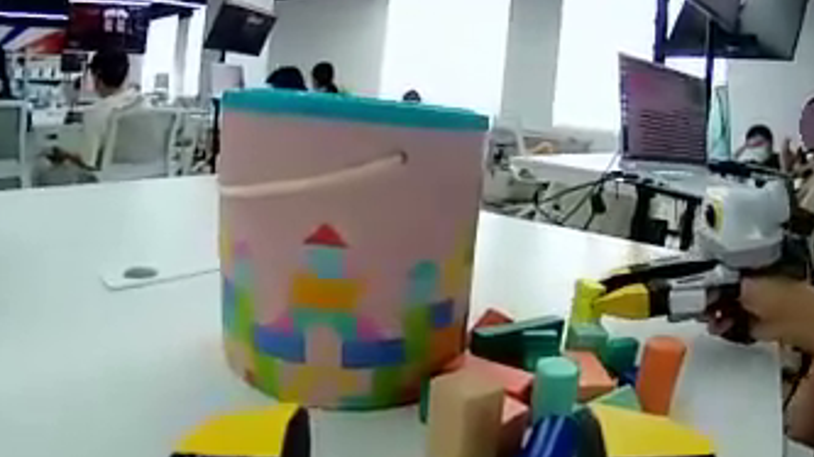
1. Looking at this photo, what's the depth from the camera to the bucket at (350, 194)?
11.6 inches
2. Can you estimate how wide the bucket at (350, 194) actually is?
6.7 inches
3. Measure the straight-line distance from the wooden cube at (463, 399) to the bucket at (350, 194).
5.1 inches
